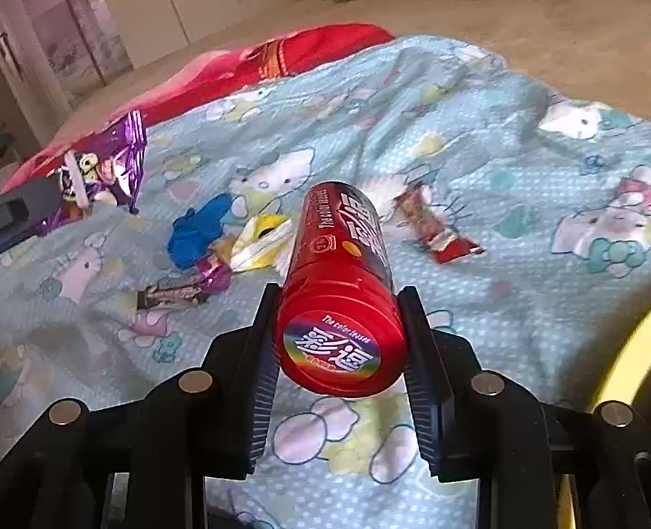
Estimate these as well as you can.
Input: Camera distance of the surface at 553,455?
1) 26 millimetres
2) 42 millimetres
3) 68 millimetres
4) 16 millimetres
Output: 3
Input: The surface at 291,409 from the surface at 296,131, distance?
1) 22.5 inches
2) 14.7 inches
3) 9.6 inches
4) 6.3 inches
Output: 2
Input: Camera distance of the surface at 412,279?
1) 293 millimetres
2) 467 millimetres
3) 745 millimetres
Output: 1
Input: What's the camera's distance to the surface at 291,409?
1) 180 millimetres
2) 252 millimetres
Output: 2
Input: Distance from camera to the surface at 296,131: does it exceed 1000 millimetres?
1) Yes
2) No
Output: 2
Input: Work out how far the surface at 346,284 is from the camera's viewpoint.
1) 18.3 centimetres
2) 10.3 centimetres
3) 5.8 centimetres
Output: 2
